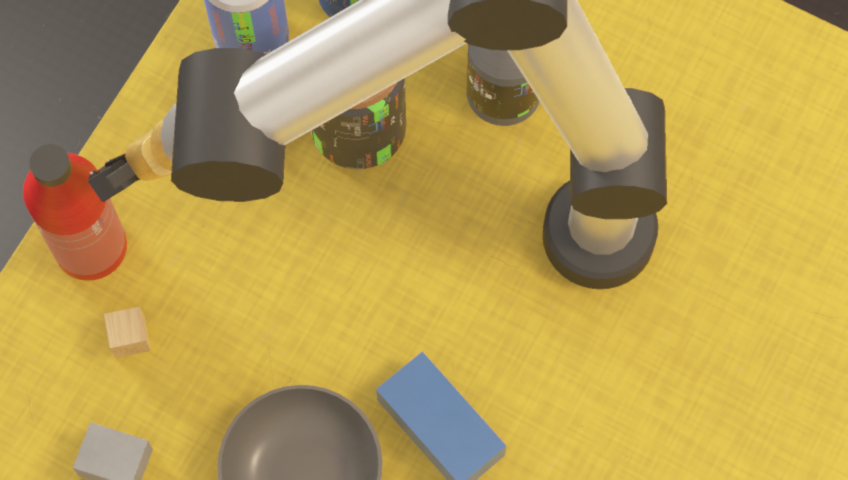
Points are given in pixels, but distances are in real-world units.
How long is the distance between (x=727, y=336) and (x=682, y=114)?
0.203 m

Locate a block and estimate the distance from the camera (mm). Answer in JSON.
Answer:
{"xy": [440, 421], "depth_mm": 1546}

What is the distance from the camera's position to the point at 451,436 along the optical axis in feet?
5.060

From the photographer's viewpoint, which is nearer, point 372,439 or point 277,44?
point 372,439

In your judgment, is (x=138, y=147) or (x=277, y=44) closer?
(x=138, y=147)

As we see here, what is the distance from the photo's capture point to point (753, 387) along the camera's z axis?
1.591 metres

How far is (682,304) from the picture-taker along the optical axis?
5.300 feet

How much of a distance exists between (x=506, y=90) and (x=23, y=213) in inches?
41.75

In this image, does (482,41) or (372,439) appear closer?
(482,41)

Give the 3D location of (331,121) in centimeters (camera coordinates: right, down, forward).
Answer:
(-7.5, -9.6, 156.5)

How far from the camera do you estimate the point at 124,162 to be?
1414mm

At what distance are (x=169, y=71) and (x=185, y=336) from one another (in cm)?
24.3

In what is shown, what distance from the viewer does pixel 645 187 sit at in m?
1.419

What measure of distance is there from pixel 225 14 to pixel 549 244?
0.327m

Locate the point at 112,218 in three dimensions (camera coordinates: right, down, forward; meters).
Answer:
(-0.251, -0.017, 1.561)

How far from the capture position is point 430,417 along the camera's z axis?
154.8 cm

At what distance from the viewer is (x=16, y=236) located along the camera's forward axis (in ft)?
8.107

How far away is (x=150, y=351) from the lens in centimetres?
160.3
